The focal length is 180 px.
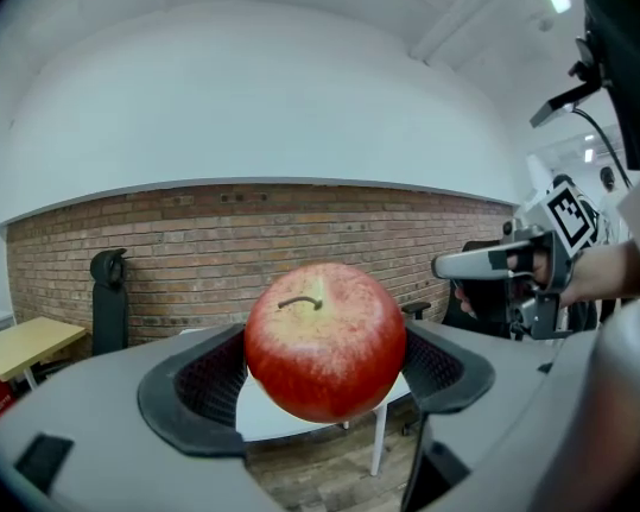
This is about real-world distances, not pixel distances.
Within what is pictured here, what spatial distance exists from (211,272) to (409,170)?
3.838 feet

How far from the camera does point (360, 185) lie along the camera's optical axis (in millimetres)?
905

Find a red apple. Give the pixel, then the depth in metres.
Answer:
[324,341], 0.063 metres

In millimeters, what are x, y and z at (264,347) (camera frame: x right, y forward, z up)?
(-23, 67, -37)

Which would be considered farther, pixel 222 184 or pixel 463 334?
pixel 222 184

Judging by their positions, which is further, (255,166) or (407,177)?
(407,177)

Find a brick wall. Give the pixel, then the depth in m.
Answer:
[183,252], 0.720 m

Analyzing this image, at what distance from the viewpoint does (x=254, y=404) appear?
0.452m

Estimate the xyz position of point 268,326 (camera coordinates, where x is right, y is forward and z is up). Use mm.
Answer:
(-21, 71, -29)

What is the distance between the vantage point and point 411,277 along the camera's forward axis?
1090 millimetres

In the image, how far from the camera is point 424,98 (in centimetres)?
91.9

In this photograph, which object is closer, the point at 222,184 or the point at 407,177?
the point at 222,184

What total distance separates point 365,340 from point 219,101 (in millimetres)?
1015

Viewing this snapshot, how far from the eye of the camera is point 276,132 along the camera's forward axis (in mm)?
677

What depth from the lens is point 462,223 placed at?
125.1cm

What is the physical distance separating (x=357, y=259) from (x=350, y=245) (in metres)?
0.090

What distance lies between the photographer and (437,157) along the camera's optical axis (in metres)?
0.968

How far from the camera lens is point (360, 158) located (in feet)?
2.629

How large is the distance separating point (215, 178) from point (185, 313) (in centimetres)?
62.8
